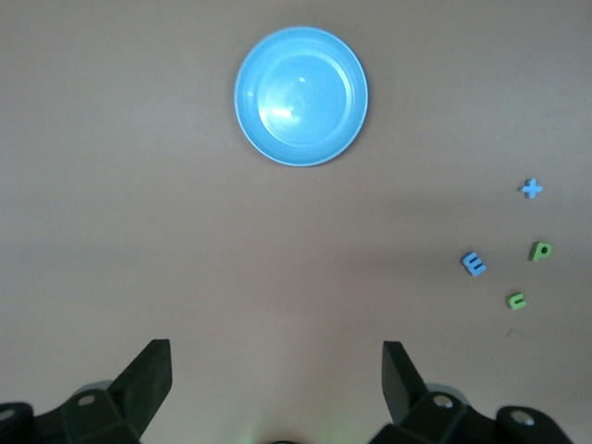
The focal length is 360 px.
For the blue plate at (301, 95), the width is 0.20 m.
